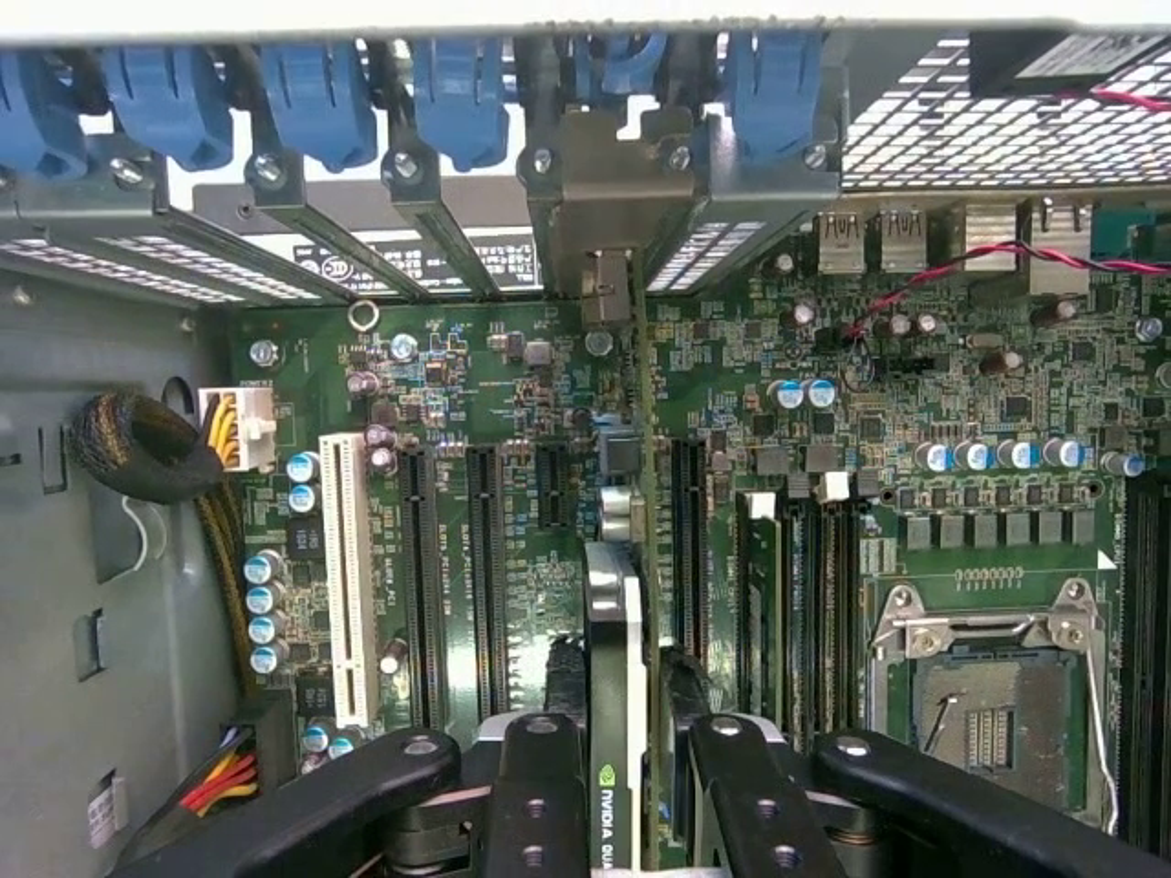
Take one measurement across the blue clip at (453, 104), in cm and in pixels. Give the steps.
Physical size ≈ 1.2 cm
Opposite edges: (414, 107), (503, 101)
Apparent size = √((503 − 414)² + (107 − 101)²) = 89 px
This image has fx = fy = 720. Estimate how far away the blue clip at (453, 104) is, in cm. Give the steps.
Depth = focal length × physical size / apparent size = 720 × 1.2 / 89 = 9.7 cm
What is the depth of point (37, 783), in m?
0.144
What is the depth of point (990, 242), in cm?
19.1
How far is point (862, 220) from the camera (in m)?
0.200
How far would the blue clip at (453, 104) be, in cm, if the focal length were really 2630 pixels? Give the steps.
Depth = focal length × physical size / apparent size = 2630 × 1.2 / 89 = 35.5 cm
